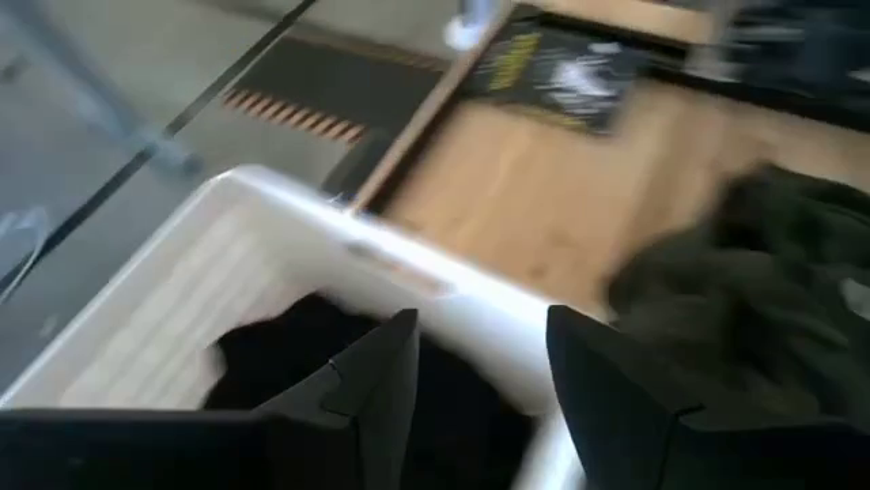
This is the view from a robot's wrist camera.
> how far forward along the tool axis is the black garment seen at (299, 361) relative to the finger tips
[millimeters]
226 millimetres
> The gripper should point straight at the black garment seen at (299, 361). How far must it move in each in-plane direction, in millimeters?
left by 130 millimetres; down by 164 millimetres
